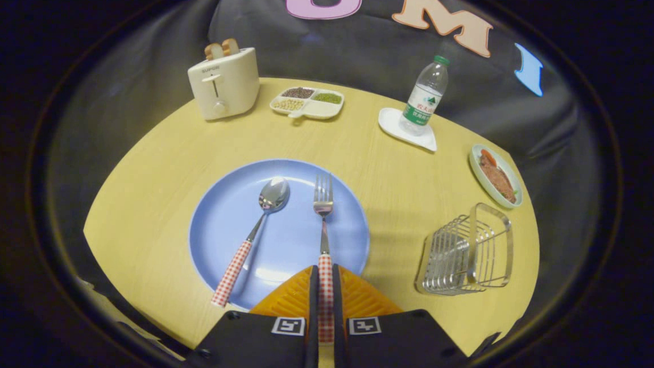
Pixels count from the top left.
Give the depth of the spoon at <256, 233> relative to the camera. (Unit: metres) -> Along the camera's viewing axis, the spoon at <256, 233> is 0.212 m out.
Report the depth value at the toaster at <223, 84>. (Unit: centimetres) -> Relative to the camera, the toaster at <223, 84> sits at a depth of 28.2 cm.
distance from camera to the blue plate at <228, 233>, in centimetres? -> From where the picture was taken, the blue plate at <228, 233> is about 20.4 cm away.
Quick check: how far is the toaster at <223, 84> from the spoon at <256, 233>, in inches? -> The actual distance between the toaster at <223, 84> and the spoon at <256, 233> is close to 13.2 in.
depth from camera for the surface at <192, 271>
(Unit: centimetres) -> The surface at <192, 271> has a depth from the camera of 17.1 cm.
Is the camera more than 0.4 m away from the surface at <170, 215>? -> No
